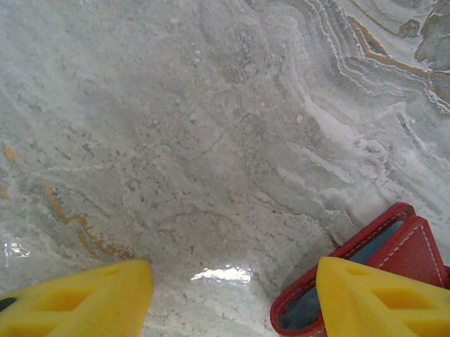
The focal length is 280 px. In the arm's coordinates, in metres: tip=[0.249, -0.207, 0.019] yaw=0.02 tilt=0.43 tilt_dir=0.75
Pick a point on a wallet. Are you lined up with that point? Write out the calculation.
Wallet: pixel (397, 243)
Where the gripper would land: (225, 262)
Error right in the image ≈ 0.062 m
Error up in the image ≈ 0.006 m
Image right, in the arm's axes = (cos(yaw), sin(yaw)) = (cos(0.02), sin(0.02)) = (1.000, 0.020)
Image up, in the arm's axes = (-sin(yaw), cos(yaw)) = (-0.020, 1.000)
Move = error right · image right + error up · image up = 0.062 · (1.000, 0.020) + 0.006 · (-0.020, 1.000) = (0.062, 0.007) m
Target = tip + move = (0.249, -0.207) + (0.062, 0.007) = (0.311, -0.200) m
Length of the move = √(0.062² + 0.007²) = 0.062 m
Lined up (within 0.02 m)? 0.062 ≥ 0.02, so no
